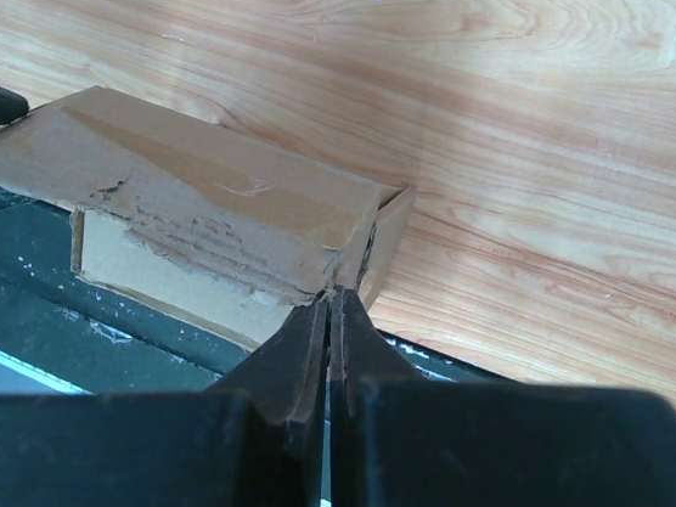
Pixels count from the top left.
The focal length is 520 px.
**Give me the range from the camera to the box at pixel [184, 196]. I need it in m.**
0.147 m.

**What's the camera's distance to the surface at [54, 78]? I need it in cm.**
30.1 cm.

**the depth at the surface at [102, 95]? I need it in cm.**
17.8 cm.

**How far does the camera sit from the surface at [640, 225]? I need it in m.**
0.239 m.

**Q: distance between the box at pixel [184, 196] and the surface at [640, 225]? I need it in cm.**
20.3 cm.

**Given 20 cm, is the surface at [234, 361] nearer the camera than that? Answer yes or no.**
No.

